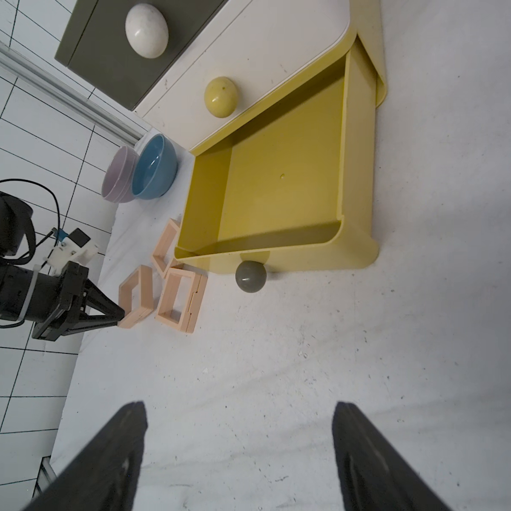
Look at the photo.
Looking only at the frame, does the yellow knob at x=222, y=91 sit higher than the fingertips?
yes

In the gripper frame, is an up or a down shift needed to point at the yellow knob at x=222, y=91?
up

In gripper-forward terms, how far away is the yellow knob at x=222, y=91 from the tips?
approx. 20.1 cm

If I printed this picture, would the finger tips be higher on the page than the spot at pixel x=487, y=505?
yes

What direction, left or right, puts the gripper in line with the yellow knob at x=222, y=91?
left

